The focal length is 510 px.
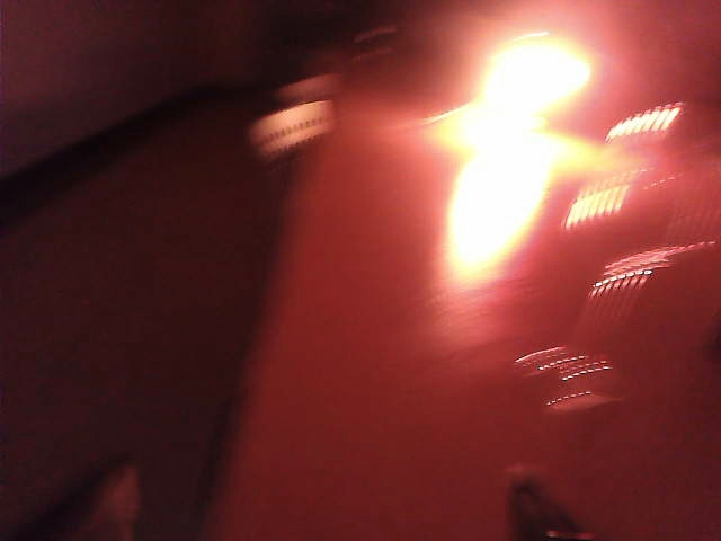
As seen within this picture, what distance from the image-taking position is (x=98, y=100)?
2.465 m

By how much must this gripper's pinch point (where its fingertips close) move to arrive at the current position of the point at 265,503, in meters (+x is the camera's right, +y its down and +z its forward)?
(-0.053, 0.100, 0.211)

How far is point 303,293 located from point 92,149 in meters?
2.400

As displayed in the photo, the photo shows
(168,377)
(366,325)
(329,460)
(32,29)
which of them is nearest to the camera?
(329,460)

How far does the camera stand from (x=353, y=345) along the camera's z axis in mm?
462

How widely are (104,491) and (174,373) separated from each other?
137.5 centimetres

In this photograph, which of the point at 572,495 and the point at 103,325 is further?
the point at 103,325

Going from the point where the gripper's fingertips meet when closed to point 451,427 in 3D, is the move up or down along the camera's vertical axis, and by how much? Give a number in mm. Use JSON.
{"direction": "down", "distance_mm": 81}

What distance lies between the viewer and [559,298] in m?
0.617

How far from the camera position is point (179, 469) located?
1.085 meters

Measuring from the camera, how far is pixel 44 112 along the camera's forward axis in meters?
2.201

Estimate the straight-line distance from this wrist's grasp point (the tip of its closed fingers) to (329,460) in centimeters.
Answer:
26.3

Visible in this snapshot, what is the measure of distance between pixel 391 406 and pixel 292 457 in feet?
0.302

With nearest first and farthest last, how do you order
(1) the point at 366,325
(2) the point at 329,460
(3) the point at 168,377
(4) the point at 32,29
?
(2) the point at 329,460, (1) the point at 366,325, (3) the point at 168,377, (4) the point at 32,29

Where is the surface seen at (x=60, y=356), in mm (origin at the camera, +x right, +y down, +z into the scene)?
(-808, 221, 1341)

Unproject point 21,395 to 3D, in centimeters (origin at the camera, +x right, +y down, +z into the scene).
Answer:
(-81.9, 29.0, 120.7)

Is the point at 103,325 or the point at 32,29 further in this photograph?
the point at 32,29

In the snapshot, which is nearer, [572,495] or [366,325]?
[572,495]

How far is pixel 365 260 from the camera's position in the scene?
0.622 metres

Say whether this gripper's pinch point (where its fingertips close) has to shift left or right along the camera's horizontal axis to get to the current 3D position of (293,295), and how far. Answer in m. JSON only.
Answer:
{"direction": "left", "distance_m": 0.069}

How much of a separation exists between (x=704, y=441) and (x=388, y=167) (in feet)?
2.299

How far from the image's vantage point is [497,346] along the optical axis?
1.647 ft

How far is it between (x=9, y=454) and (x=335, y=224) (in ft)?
2.965

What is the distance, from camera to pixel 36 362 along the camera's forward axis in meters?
1.310

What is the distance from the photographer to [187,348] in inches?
57.14

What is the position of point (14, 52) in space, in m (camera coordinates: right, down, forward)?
(-1.408, -0.868, 2.016)

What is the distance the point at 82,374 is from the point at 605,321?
48.92 inches
